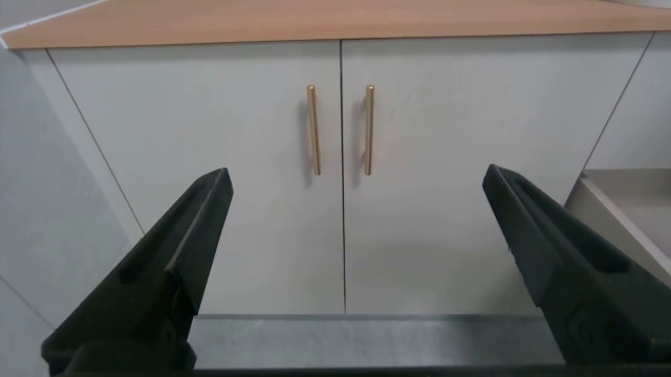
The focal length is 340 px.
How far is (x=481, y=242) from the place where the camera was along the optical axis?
2.197 feet

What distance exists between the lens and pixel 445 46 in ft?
1.43

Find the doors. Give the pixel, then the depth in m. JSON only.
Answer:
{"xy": [336, 157], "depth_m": 0.549}

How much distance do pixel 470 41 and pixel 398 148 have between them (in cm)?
17.6

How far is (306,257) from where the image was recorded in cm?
70.5

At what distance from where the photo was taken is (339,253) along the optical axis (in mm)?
699

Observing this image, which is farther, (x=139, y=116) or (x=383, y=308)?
(x=383, y=308)

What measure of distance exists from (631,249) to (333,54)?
494mm

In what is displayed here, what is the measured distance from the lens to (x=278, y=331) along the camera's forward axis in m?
0.91

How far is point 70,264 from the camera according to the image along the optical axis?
0.54 metres

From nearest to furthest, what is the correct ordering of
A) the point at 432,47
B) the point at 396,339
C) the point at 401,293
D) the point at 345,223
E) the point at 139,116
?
the point at 432,47 < the point at 139,116 < the point at 345,223 < the point at 401,293 < the point at 396,339

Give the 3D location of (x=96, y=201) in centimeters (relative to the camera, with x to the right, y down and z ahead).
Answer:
(-41.1, 1.3, 58.9)

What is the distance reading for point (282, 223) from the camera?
0.64m

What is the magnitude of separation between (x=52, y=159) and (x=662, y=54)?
0.86 meters

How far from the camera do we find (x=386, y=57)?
0.45 meters

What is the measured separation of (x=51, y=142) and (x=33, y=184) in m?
0.07

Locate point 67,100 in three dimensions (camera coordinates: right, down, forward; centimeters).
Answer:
(-38.8, -13.7, 49.3)

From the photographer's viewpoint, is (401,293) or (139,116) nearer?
(139,116)
